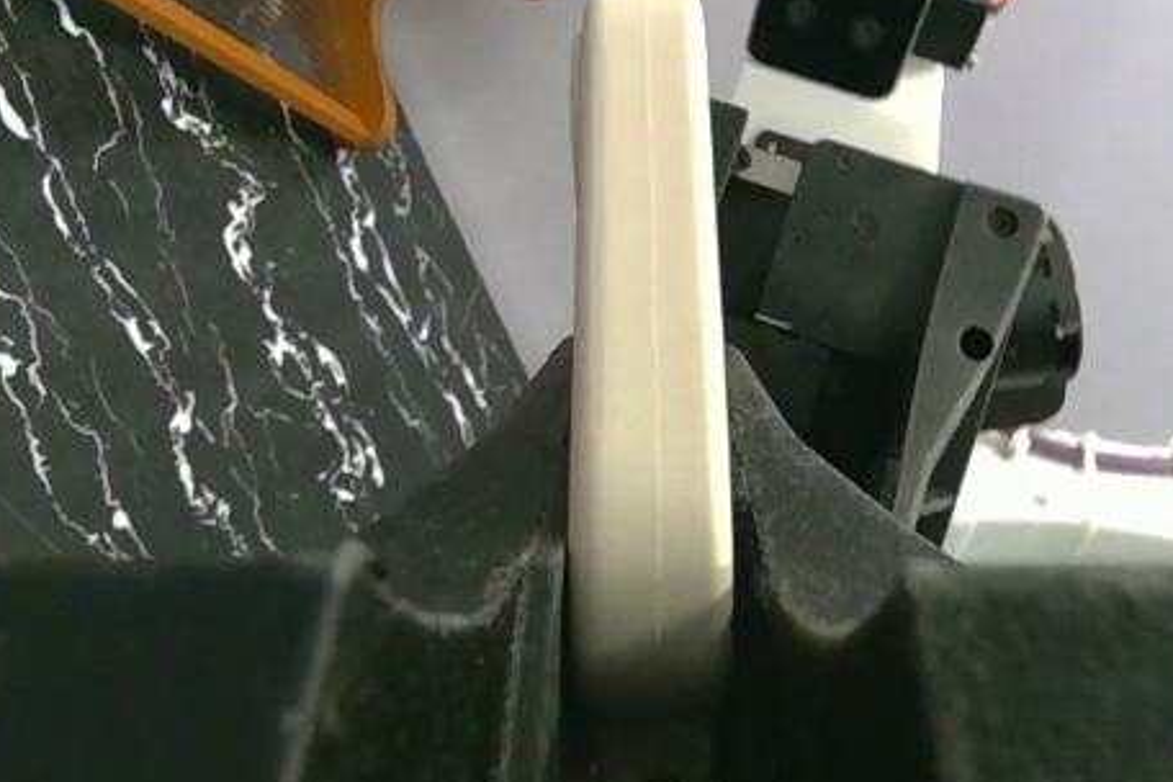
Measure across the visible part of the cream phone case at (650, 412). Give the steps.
Real span ≈ 1.2 cm
Edge pixels: (572, 412), (726, 412)
Span in pixels = 726 − 572 = 154 px
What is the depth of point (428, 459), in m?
0.614
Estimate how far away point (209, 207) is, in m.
0.528
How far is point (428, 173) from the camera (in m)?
0.768
